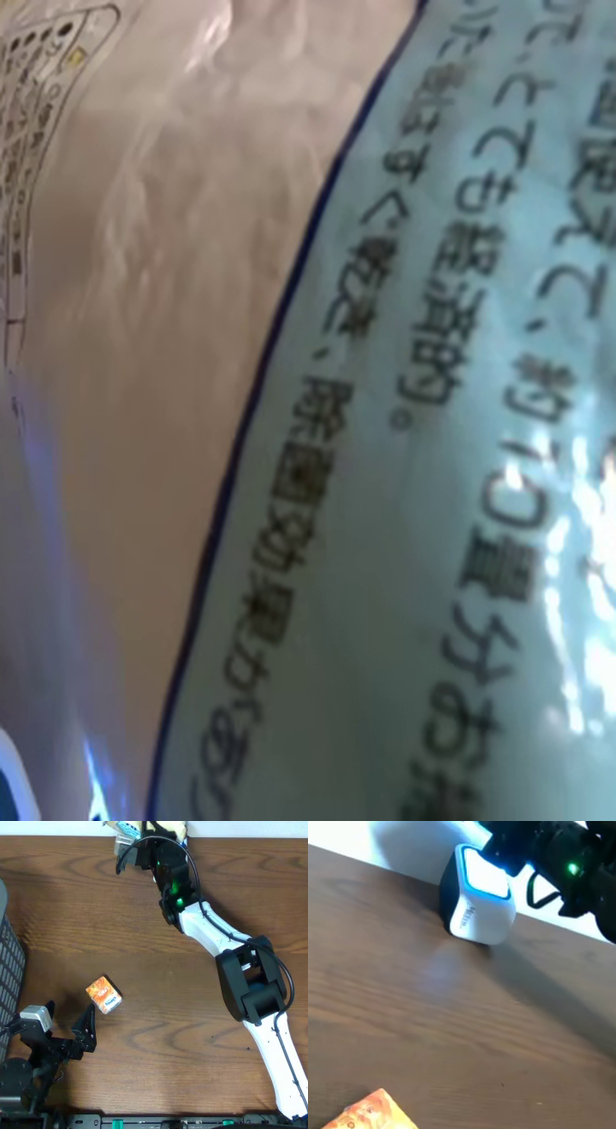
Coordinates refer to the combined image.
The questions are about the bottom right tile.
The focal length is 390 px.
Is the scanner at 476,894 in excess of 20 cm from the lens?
Yep
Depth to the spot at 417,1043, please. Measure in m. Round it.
0.33 m
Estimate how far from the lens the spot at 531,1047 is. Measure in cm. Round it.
40 cm
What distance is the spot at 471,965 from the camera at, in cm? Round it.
48 cm
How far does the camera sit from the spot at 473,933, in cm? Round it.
51 cm
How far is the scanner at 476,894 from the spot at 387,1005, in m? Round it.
0.21 m
